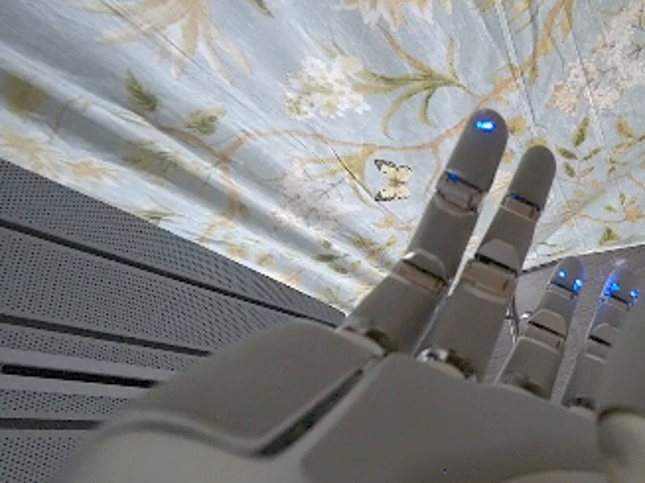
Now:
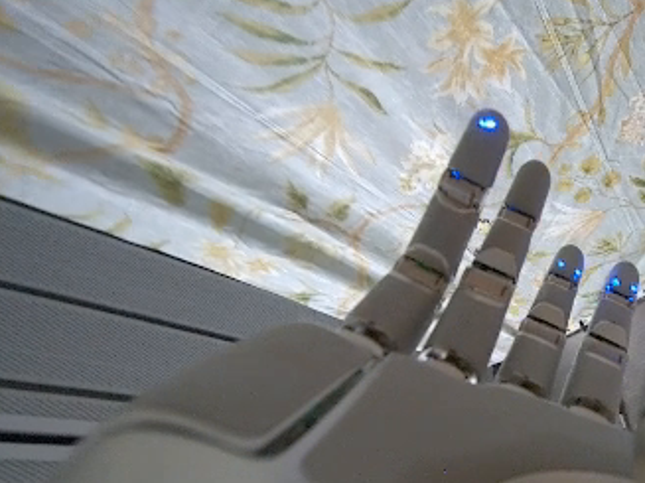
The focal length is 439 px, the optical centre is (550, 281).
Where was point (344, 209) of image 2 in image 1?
[209, 122]
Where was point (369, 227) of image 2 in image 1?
[244, 148]
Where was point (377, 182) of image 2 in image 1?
[255, 97]
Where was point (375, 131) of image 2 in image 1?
[254, 33]
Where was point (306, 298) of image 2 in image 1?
[157, 217]
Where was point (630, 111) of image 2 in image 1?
[564, 77]
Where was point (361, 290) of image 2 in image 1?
[233, 219]
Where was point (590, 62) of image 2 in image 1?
[528, 11]
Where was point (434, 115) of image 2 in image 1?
[334, 30]
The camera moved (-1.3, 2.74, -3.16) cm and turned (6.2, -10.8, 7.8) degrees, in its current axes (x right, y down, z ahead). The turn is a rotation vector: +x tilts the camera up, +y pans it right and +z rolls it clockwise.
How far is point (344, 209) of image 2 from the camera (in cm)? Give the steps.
In image 1: (209, 122)
Lens distortion: small, but non-square pixels can throw off triangulation
Estimated depth ≈ 55.9 cm
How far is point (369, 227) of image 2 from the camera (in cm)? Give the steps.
In image 1: (244, 148)
Lens distortion: small, but non-square pixels can throw off triangulation
Estimated depth ≈ 59.5 cm
